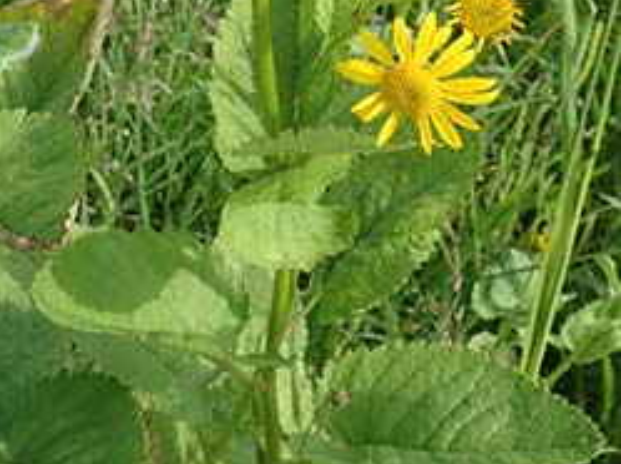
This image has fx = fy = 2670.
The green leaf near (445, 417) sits 624 mm from the camera.
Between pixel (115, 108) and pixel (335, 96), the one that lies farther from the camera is pixel (115, 108).
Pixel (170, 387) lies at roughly 626 mm from the camera.
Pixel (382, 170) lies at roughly 638 mm from the camera.
